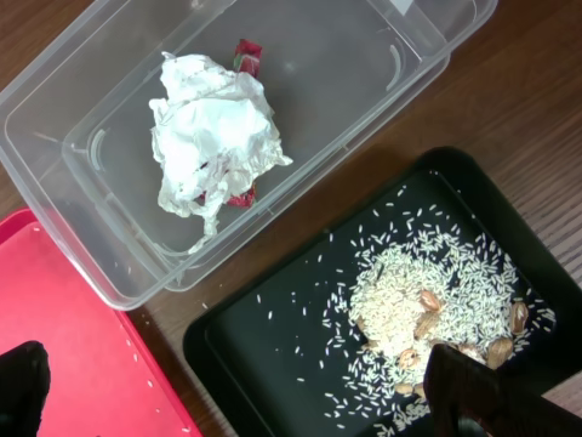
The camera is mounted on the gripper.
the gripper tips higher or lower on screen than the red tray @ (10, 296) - lower
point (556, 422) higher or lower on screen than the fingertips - lower
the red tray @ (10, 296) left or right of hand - left
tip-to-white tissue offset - left: 0.020m, up: 0.003m, forward: 0.241m
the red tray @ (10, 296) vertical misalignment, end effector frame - down: 0.161m
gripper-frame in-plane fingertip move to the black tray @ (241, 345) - right: 0.003m, down: 0.178m
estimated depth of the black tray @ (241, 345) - 0.351m
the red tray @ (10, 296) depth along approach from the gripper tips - 0.246m
